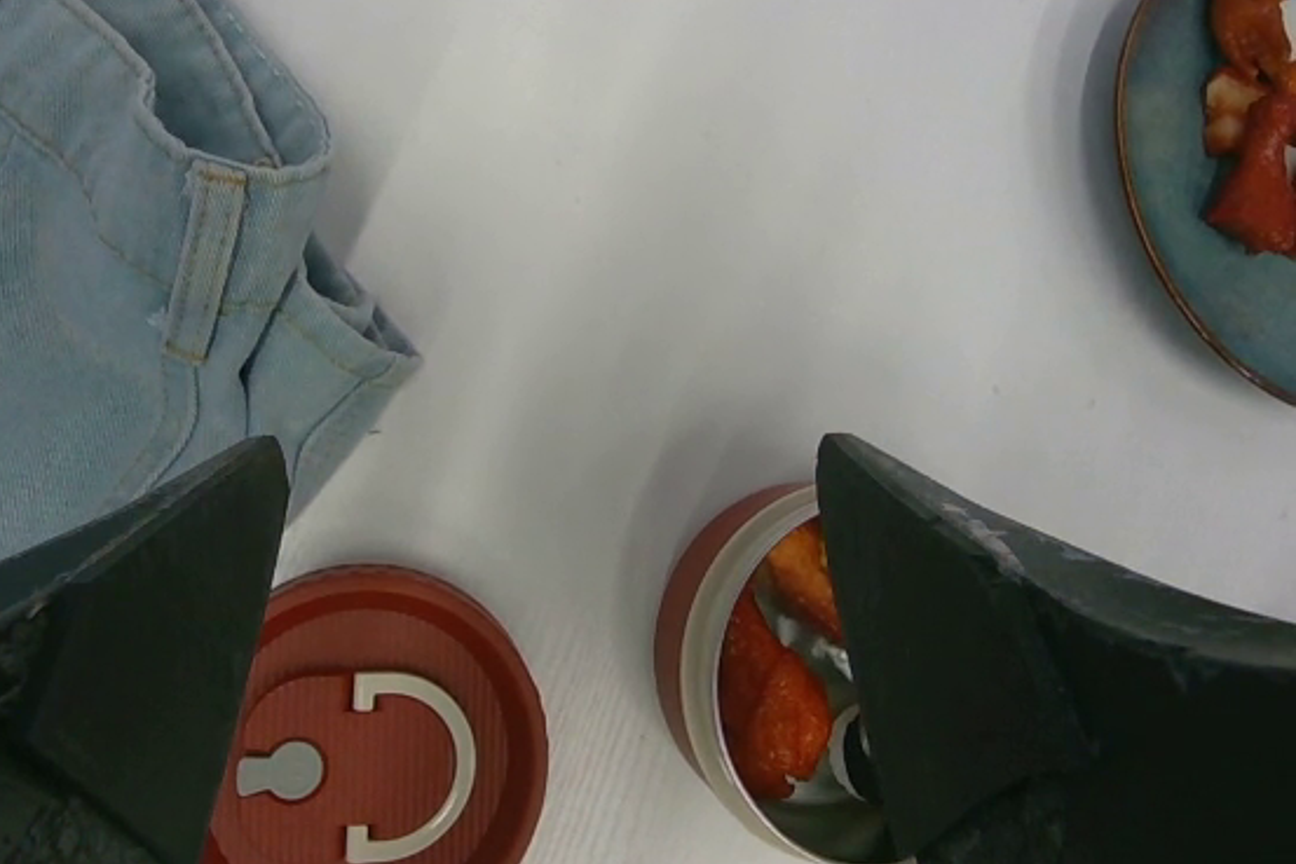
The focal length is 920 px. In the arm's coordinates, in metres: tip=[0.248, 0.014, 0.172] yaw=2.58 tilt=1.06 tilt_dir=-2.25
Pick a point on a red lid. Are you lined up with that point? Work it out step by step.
Red lid: pixel (387, 766)
Spot straight below the gripper: (451, 475)
Offset right in the image ≈ -0.019 m
Offset up in the image ≈ -0.086 m
Image right, in the arm's axes = (cos(yaw), sin(yaw)) = (cos(2.58), sin(2.58)) = (-0.846, 0.533)
Image up, in the arm's axes = (-sin(yaw), cos(yaw)) = (-0.533, -0.846)
Move = offset right × image right + offset up × image up = -0.019 × (-0.846, 0.533) + (-0.086) × (-0.533, -0.846) = (0.062, 0.063) m
Target = tip + move = (0.248, 0.014) + (0.062, 0.063) = (0.310, 0.077) m
Length of the move = √(0.062² + 0.063²) = 0.088 m
Lined up (within 0.02 m)? 0.088 ≥ 0.02, so no
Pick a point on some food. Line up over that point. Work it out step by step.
Food: pixel (772, 696)
Spot straight below the gripper: (451, 475)
Offset right in the image ≈ 0.097 m
Offset up in the image ≈ -0.069 m
Image right, in the arm's axes = (cos(yaw), sin(yaw)) = (cos(2.58), sin(2.58)) = (-0.846, 0.533)
Image up, in the arm's axes = (-sin(yaw), cos(yaw)) = (-0.533, -0.846)
Move = offset right × image right + offset up × image up = 0.097 × (-0.846, 0.533) + (-0.069) × (-0.533, -0.846) = (-0.045, 0.110) m
Target = tip + move = (0.248, 0.014) + (-0.045, 0.110) = (0.203, 0.124) m
Length of the move = √((-0.045)² + 0.110²) = 0.119 m
Lined up before the move (within 0.02 m)? 0.119 ≥ 0.02, so no
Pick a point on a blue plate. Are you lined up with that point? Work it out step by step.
Blue plate: pixel (1236, 298)
Spot straight below the gripper: (451, 475)
Offset right in the image ≈ 0.313 m
Offset up in the image ≈ 0.068 m
Image right, in the arm's axes = (cos(yaw), sin(yaw)) = (cos(2.58), sin(2.58)) = (-0.846, 0.533)
Image up, in the arm's axes = (-sin(yaw), cos(yaw)) = (-0.533, -0.846)
Move = offset right × image right + offset up × image up = 0.313 × (-0.846, 0.533) + 0.068 × (-0.533, -0.846) = (-0.301, 0.109) m
Target = tip + move = (0.248, 0.014) + (-0.301, 0.109) = (-0.053, 0.123) m
Length of the move = √((-0.301)² + 0.109²) = 0.320 m
Lined up (within 0.02 m)? 0.320 ≥ 0.02, so no
